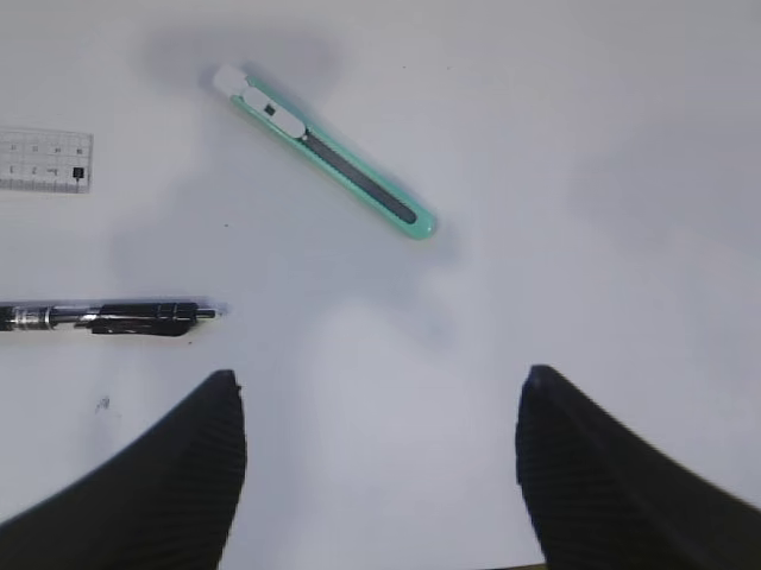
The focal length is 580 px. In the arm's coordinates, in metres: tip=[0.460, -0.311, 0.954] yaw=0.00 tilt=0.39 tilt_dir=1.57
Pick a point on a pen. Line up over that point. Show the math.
Pen: pixel (159, 320)
Going straight down, the gripper lands at: (370, 302)
Gap right in the image ≈ -0.099 m
Gap up in the image ≈ -0.007 m
Image right, in the arm's axes = (cos(yaw), sin(yaw)) = (cos(0.00), sin(0.00)) = (1.000, 0.000)
Image up, in the arm's axes = (-sin(yaw), cos(yaw)) = (0.000, 1.000)
Move = gap right × image right + gap up × image up = -0.099 × (1.000, 0.000) + (-0.007) × (0.000, 1.000) = (-0.099, -0.007) m
Goal = tip + move = (0.460, -0.311) + (-0.099, -0.007) = (0.361, -0.318) m
Length of the move = √((-0.099)² + (-0.007)²) = 0.099 m
Already lined up (within 0.02 m)? 0.099 ≥ 0.02, so no
